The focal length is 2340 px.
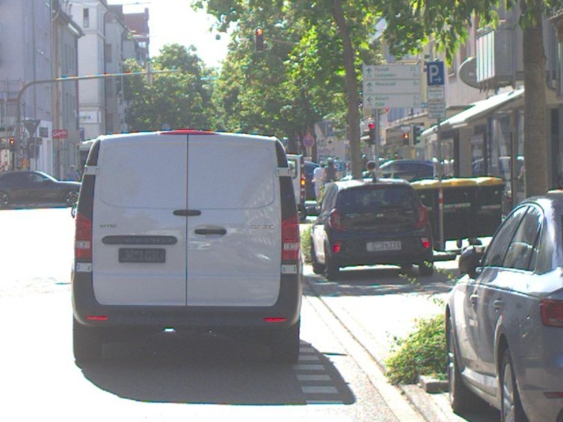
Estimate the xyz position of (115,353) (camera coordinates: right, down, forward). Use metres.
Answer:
(-1.32, 1.13, 18.57)

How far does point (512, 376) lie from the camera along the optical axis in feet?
43.1

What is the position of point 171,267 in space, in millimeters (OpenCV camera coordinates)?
(-853, 435, 18164)

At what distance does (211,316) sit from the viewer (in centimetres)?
1804

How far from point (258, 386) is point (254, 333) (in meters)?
2.10

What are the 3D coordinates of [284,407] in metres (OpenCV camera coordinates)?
(0.02, 1.31, 15.78)

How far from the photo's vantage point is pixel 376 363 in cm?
1924

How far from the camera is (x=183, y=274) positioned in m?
18.1

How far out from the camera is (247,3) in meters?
43.2

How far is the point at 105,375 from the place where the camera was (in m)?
17.9

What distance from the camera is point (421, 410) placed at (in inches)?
616

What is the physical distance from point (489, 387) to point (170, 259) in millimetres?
4115

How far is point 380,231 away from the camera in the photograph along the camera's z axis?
114ft

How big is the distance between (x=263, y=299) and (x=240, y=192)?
2.76ft

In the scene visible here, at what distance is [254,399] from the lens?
16207 mm
